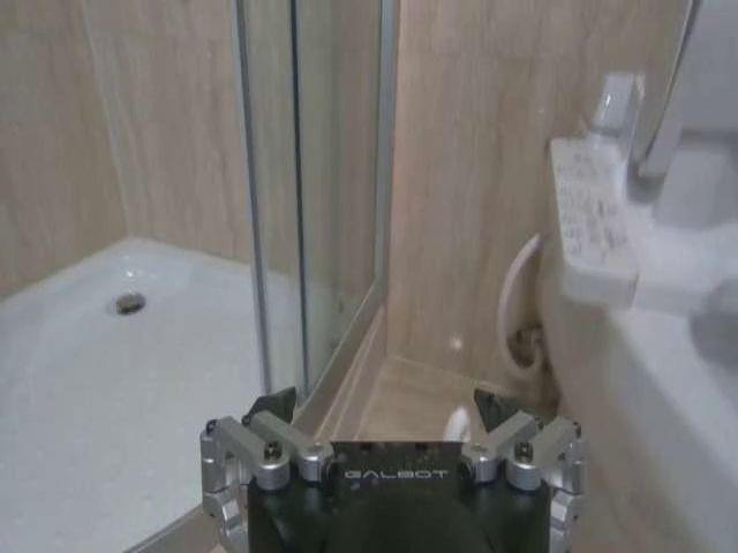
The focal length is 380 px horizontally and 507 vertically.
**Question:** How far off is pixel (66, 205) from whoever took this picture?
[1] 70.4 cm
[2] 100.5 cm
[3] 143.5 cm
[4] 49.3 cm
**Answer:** 2

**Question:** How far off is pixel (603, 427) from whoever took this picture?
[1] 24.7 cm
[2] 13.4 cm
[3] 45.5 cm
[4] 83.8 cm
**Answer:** 3

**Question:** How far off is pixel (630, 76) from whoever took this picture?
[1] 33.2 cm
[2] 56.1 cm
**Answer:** 2

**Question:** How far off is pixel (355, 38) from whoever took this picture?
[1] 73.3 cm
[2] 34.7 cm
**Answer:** 1

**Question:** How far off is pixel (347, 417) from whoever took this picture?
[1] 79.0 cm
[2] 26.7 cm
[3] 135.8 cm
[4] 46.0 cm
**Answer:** 1

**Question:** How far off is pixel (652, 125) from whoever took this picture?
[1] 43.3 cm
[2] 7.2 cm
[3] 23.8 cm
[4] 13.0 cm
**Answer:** 1

